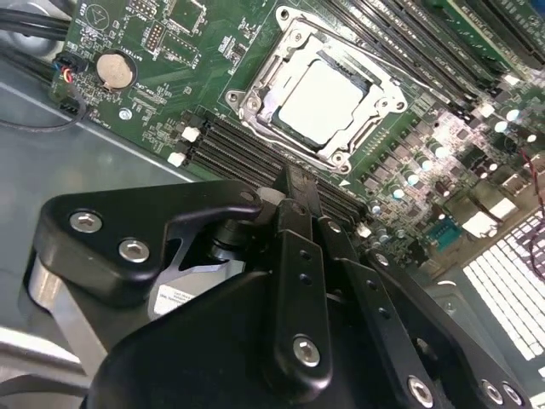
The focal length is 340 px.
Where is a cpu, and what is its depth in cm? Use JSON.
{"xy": [324, 102], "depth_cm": 21.2}
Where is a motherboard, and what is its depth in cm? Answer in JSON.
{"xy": [170, 51], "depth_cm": 19.8}
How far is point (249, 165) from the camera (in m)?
0.242
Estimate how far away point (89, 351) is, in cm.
6.5
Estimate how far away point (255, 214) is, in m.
0.109
